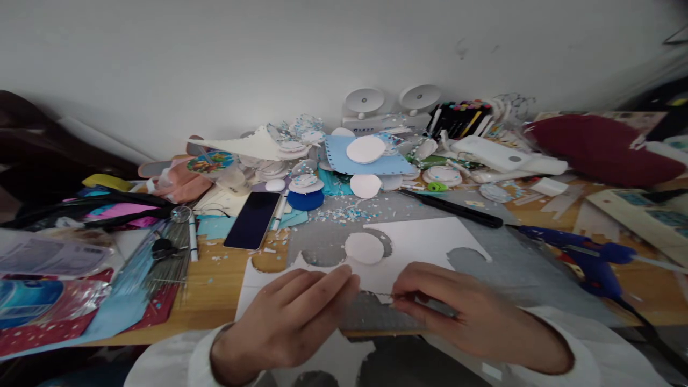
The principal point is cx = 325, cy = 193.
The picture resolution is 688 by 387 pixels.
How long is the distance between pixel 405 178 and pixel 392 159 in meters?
0.07

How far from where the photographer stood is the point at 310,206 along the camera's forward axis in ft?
1.25

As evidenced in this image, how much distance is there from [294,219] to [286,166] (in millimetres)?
186

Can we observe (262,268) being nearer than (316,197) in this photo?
Yes

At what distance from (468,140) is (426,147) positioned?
0.386ft

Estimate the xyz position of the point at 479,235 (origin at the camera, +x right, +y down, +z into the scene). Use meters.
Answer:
(0.282, 0.103, 0.313)

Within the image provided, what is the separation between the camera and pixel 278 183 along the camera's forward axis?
418mm

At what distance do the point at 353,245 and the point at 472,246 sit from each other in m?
0.21

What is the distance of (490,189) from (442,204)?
0.376 ft

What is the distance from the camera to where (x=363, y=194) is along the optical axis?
379 millimetres

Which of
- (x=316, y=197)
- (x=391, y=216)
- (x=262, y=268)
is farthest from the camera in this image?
(x=316, y=197)

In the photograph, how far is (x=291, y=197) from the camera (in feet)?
1.28

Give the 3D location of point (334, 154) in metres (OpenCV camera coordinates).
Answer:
(0.020, -0.117, 0.389)

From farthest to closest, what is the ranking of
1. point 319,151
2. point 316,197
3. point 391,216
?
point 319,151
point 316,197
point 391,216

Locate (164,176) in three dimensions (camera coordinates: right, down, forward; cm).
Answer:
(-42.2, -5.7, 44.4)

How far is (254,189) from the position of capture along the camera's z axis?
0.41m

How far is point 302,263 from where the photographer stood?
29.4 centimetres

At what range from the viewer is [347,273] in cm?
14.8

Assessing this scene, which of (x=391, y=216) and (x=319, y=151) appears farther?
(x=319, y=151)

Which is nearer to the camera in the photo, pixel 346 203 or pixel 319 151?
pixel 346 203

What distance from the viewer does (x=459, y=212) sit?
1.120ft

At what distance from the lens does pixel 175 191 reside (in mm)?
390

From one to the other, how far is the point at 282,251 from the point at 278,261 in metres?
0.02
